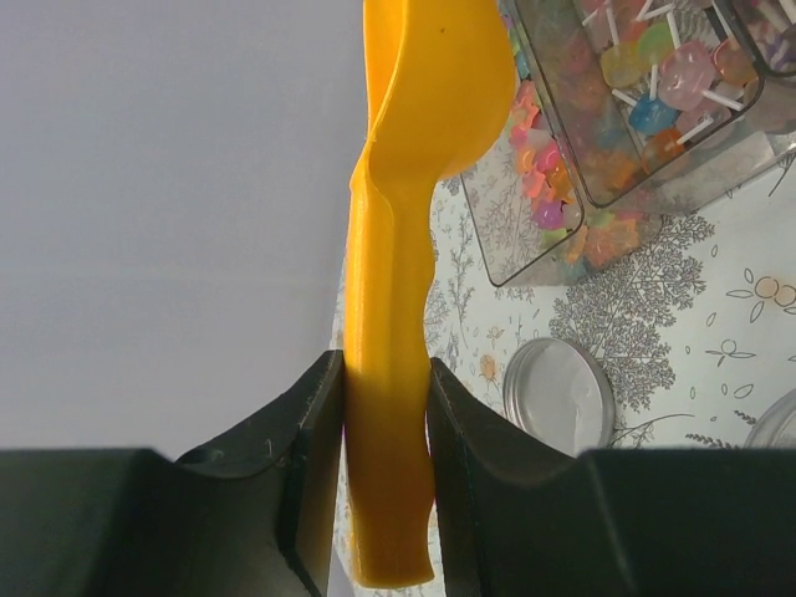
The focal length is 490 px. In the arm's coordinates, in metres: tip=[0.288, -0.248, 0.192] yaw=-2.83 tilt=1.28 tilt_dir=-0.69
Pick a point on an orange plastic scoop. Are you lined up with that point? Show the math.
Orange plastic scoop: at (438, 55)
Where the gripper would land, going straight down: (707, 351)
Gap right in the image ~ 0.030 m (measured parallel to the ground, though from here the point appears left of the landing spot)
Gap up in the image ~ 0.082 m
Image right, in the arm's axes = (cos(yaw), sin(yaw)) = (cos(-2.83), sin(-2.83)) = (-0.952, -0.307)
Image up, in the arm's axes = (-sin(yaw), cos(yaw)) = (0.307, -0.952)
Move = gap right * image right + gap up * image up = 0.030 * (-0.952, -0.307) + 0.082 * (0.307, -0.952) = (-0.003, -0.087) m
New position = tip + move = (0.288, -0.248) + (-0.003, -0.087) = (0.285, -0.335) m
Length of the move = sqrt((-0.003)**2 + (-0.087)**2) = 0.087 m
Lined up (within 0.02 m)? 0.087 >= 0.02, so no
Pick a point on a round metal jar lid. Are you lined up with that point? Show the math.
Round metal jar lid: at (556, 388)
Where the gripper would land, going straight down: (707, 351)
Gap right in the image ~ -0.097 m
Gap up in the image ~ -0.029 m
Image right, in the arm's axes = (cos(yaw), sin(yaw)) = (cos(-2.83), sin(-2.83)) = (-0.952, -0.307)
Image up, in the arm's axes = (-sin(yaw), cos(yaw)) = (0.307, -0.952)
Move = gap right * image right + gap up * image up = -0.097 * (-0.952, -0.307) + (-0.029) * (0.307, -0.952) = (0.083, 0.057) m
New position = tip + move = (0.288, -0.248) + (0.083, 0.057) = (0.371, -0.191) m
Length of the move = sqrt(0.083**2 + 0.057**2) = 0.101 m
Lined up (within 0.02 m)? 0.101 >= 0.02, so no
